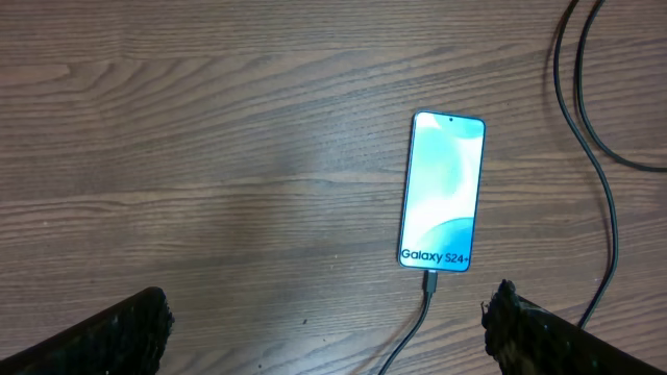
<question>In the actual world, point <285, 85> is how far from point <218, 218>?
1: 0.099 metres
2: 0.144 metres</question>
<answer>2: 0.144 metres</answer>
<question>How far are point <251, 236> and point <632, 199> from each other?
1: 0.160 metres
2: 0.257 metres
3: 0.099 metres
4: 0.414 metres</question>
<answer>4: 0.414 metres</answer>
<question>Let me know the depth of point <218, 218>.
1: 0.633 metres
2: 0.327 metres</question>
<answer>2: 0.327 metres</answer>
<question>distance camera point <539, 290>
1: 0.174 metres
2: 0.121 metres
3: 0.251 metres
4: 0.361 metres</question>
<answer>4: 0.361 metres</answer>
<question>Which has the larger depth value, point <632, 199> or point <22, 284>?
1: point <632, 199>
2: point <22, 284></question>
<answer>1: point <632, 199></answer>
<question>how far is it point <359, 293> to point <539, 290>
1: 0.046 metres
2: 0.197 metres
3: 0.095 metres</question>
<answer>2: 0.197 metres</answer>
